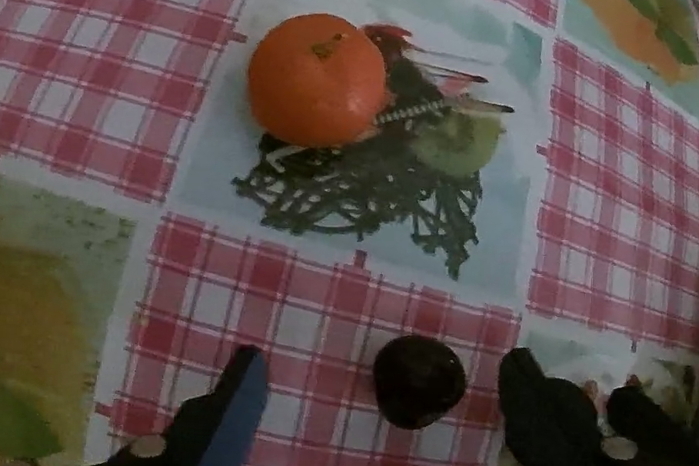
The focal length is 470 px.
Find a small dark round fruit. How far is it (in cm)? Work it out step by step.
Pixel: (419, 373)
Endpoints: (376, 399), (458, 358)
Span in the image = √((458 − 376)² + (399 − 358)²) = 92 px
Physical span ≈ 2.6 cm
Distance from the camera = focal length × physical span / span in the image = 470 × 2.6 / 92 = 13.3 cm
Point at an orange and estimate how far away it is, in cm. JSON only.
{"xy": [317, 78], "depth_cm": 11.8}
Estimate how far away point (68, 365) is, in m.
0.11
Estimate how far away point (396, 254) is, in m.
0.15
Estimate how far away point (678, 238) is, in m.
0.19
